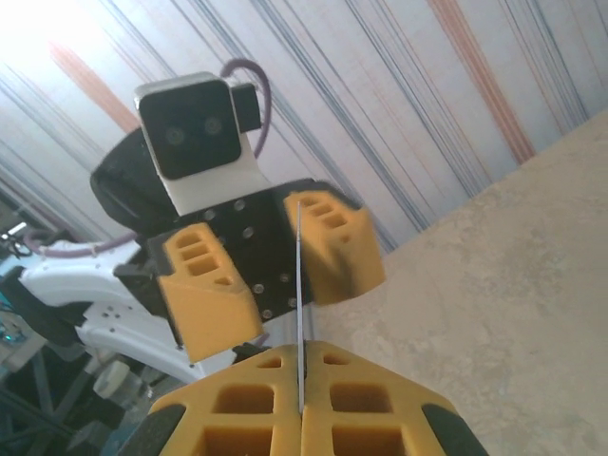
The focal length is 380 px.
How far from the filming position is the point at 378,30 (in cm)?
59.9

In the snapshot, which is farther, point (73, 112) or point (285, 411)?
point (73, 112)

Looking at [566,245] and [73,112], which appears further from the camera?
[73,112]

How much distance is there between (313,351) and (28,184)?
77.7 centimetres

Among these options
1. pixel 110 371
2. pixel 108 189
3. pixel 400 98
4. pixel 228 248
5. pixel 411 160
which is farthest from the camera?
pixel 110 371

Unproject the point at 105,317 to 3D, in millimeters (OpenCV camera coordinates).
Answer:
(-227, 107, 431)

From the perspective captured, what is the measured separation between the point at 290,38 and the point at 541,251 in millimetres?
482

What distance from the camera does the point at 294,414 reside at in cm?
6.1

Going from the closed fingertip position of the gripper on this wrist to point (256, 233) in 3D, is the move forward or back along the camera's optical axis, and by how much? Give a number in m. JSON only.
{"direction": "forward", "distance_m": 0.103}

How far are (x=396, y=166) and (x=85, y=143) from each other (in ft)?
1.827

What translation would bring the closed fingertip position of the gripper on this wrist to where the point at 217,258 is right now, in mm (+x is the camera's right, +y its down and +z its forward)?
(-32, -22, 46)

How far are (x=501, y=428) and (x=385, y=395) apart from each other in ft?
1.228

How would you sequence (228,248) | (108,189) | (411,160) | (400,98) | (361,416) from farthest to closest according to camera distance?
1. (411,160)
2. (400,98)
3. (108,189)
4. (228,248)
5. (361,416)

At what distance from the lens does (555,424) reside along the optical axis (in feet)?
1.085

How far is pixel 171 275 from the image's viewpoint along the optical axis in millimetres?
132

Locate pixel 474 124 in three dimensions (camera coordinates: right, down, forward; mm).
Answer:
(310, -181, 668)

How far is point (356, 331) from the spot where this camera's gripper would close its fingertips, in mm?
529

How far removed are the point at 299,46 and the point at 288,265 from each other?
508 mm

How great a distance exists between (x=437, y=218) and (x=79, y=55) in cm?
68.9

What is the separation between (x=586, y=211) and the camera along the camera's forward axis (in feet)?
1.565

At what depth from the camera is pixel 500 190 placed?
0.620 metres

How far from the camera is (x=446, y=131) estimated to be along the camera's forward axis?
67.2cm

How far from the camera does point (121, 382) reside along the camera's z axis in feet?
2.888

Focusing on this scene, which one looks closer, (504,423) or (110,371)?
(504,423)

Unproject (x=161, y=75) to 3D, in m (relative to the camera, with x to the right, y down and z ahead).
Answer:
(-0.228, -0.245, 0.606)

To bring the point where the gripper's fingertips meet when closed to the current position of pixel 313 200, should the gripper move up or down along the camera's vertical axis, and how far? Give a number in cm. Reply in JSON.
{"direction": "up", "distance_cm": 4.6}

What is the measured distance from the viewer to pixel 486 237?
559 millimetres
